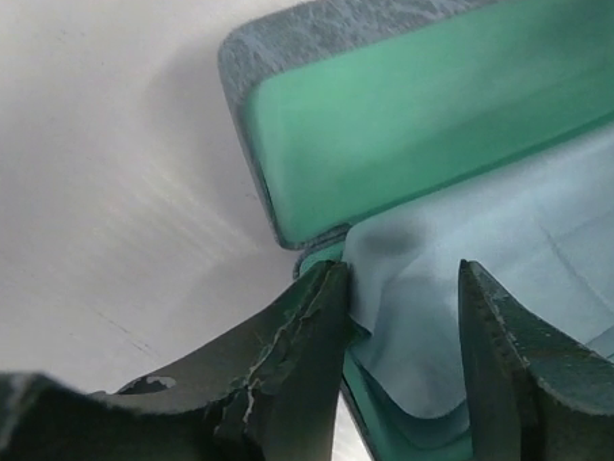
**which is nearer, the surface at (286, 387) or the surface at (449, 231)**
the surface at (286, 387)

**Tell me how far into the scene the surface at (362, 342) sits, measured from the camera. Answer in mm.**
150 mm

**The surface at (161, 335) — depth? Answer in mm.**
175 mm

